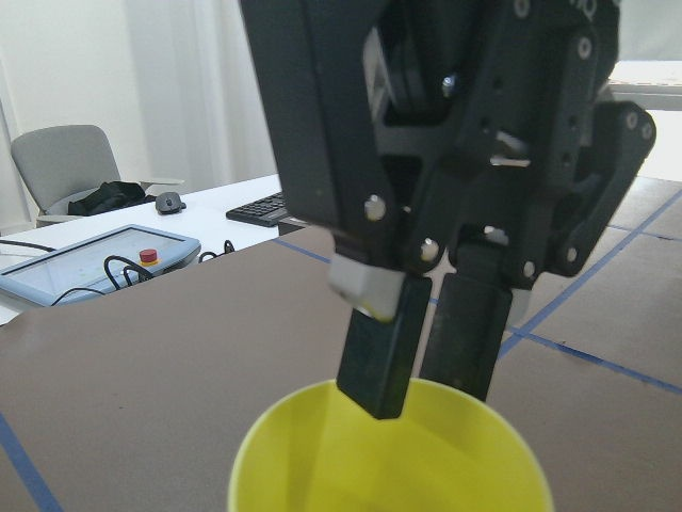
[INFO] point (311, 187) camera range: 0.110 m
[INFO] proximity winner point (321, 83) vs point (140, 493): Point (321, 83)
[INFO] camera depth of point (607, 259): 0.668 m
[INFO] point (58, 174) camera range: 1.695 m
